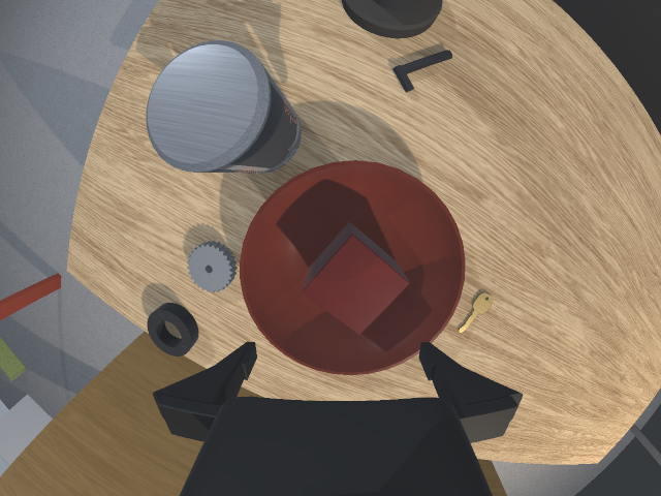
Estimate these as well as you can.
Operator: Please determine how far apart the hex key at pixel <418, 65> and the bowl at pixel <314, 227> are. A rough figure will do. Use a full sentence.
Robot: The 3D distance between the hex key at pixel <418, 65> and the bowl at pixel <314, 227> comes to 167 mm.
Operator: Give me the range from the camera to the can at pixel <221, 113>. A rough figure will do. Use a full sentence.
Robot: From the lens, the can at pixel <221, 113> is about 110 mm away.
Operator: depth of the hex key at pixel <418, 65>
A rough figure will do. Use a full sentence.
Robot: Seen from the camera, the hex key at pixel <418, 65> lies at a depth of 201 mm.
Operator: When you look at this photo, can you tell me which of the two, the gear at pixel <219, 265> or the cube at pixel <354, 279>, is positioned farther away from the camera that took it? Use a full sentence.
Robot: Comparing the cube at pixel <354, 279> and the gear at pixel <219, 265>, the more distant object is the gear.
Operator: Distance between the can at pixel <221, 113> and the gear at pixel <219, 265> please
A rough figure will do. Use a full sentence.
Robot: Going straight from the can at pixel <221, 113> to the gear at pixel <219, 265> covers 158 mm.
